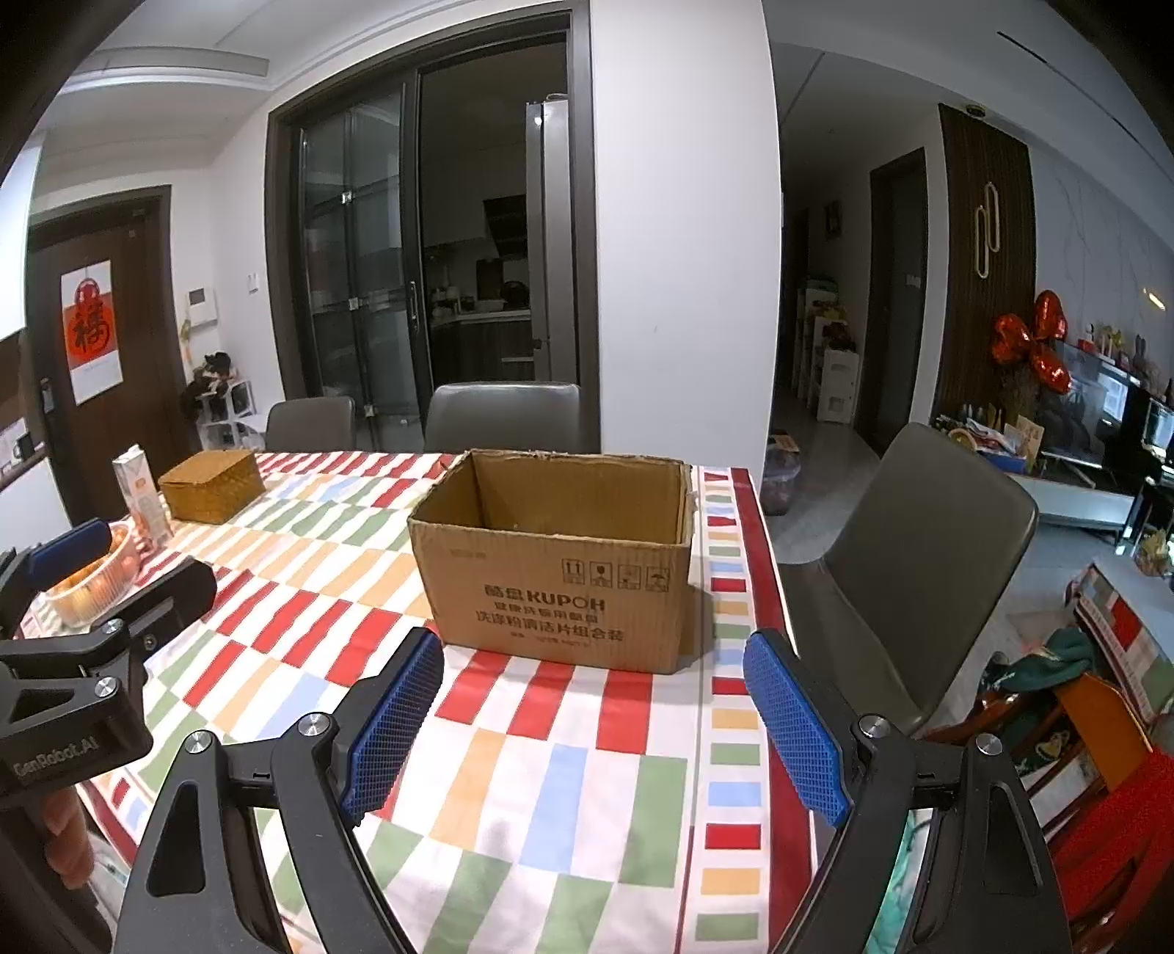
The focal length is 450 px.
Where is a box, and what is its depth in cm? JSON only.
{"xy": [560, 558], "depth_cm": 33.3}
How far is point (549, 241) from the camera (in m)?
1.45
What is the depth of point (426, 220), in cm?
317.9
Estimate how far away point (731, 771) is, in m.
0.29
